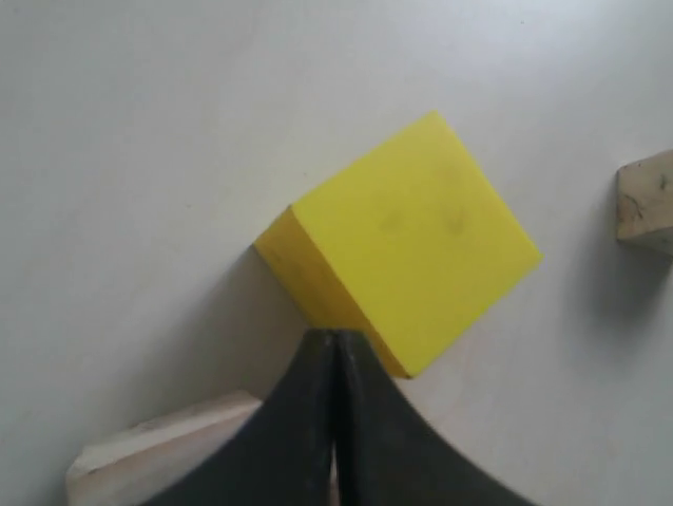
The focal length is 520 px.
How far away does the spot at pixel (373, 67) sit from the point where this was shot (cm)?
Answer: around 23.2 centimeters
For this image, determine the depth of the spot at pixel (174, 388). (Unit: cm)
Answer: around 18.0 centimeters
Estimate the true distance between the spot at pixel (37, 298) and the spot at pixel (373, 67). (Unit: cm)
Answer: around 16.3 centimeters
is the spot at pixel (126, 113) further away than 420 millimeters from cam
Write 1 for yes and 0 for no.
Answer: 0
